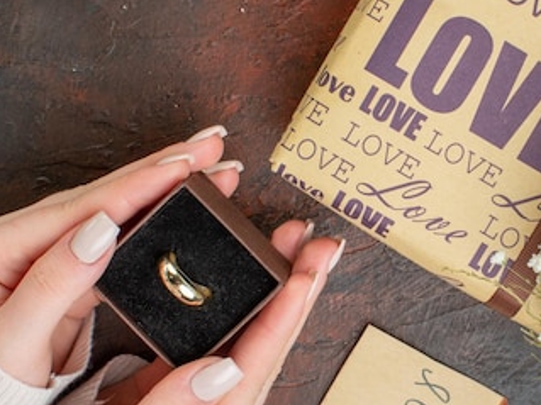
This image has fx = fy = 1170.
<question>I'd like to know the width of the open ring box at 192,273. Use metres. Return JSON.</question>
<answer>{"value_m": 0.063}</answer>
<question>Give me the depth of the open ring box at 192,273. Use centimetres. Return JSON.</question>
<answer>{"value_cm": 49.2}</answer>
